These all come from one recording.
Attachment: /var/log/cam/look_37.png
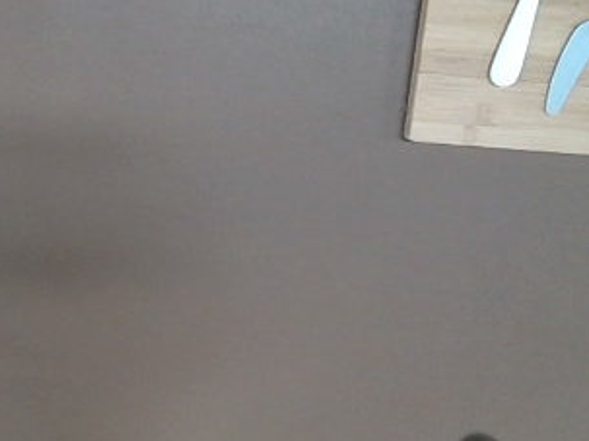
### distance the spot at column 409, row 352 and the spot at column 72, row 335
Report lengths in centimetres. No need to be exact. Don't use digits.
twenty-nine centimetres

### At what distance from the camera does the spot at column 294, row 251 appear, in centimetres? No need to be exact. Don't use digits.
sixty-five centimetres

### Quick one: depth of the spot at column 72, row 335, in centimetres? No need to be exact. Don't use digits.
sixty-four centimetres

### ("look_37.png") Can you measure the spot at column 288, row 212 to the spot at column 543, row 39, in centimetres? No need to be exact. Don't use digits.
twenty-four centimetres

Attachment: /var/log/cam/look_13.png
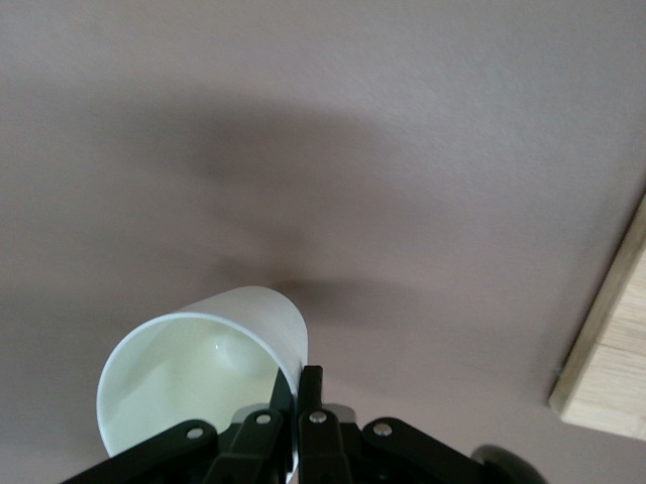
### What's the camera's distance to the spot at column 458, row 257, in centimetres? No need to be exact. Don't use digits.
twenty-two centimetres

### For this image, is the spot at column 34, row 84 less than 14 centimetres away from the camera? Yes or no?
no

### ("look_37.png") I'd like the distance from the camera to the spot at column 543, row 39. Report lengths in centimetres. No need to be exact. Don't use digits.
sixty-two centimetres

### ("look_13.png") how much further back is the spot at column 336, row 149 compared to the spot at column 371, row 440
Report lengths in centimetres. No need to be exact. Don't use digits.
ten centimetres

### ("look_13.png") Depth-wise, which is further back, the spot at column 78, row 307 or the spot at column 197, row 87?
the spot at column 78, row 307

